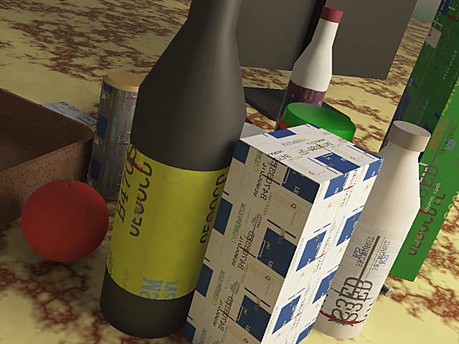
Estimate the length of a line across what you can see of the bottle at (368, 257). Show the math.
Physical size ≈ 19.6 cm
Endpoints: (339, 337), (418, 126)
Size in the image = √((418 − 339)² + (337 − 126)²) = 225 px
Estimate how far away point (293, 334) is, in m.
0.406
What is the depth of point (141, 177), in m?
0.340
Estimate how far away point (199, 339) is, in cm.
39.4
